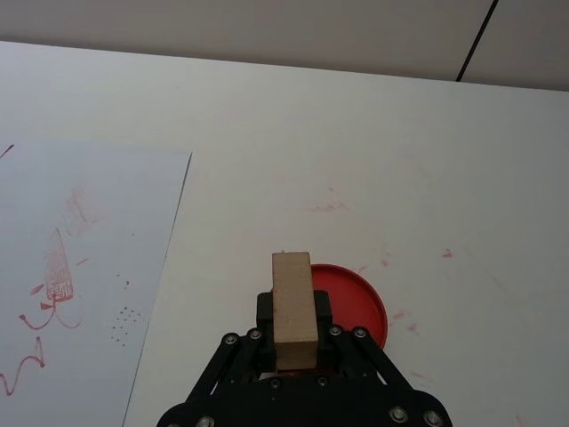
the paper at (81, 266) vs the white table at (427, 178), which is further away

The white table

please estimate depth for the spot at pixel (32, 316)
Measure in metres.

0.181 m

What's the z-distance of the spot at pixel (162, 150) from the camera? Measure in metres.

0.248 m

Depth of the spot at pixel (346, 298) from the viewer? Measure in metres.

0.191 m

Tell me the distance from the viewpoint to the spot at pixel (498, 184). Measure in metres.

0.261 m

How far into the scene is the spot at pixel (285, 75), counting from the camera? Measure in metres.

0.309 m

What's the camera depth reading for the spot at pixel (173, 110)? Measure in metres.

0.272 m

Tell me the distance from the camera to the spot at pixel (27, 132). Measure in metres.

0.243 m

